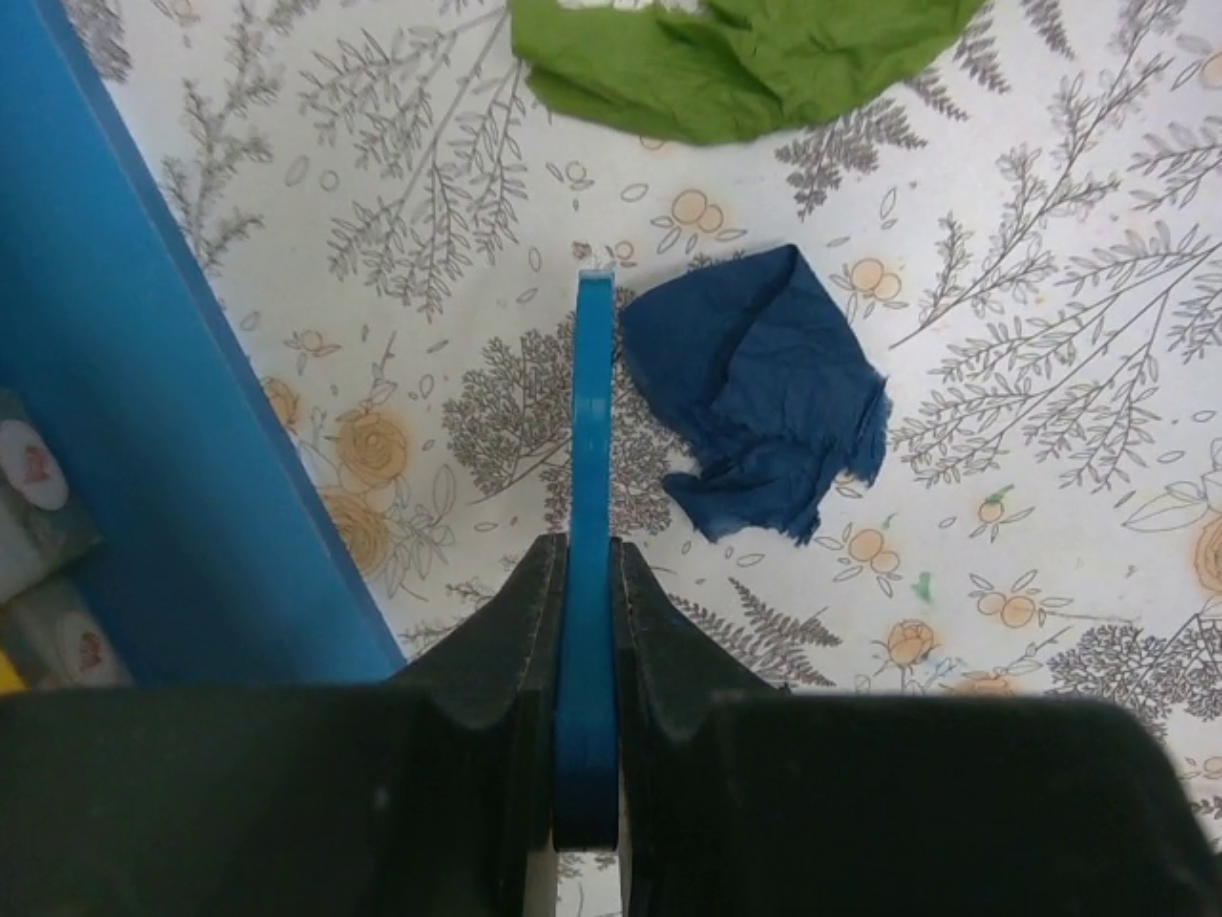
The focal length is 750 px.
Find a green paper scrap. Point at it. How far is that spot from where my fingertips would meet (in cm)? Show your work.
Where the fingertips would meet: pixel (589, 556), depth ≈ 14.9 cm
Green paper scrap: pixel (732, 71), depth ≈ 21.1 cm
Forward = object depth - fingertip depth = 21.1 - 14.9 = 6.2 cm
Right of the fingertips ≈ 4.0 cm
Down from the fingertips ≈ -12.9 cm
Distance = sqrt(forward^2 + right^2 + down^2) = sqrt(6.2^2 + 4.0^2 + (-12.9)^2) = 14.9 cm
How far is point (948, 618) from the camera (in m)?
0.273
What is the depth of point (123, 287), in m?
0.258
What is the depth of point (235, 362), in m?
0.267
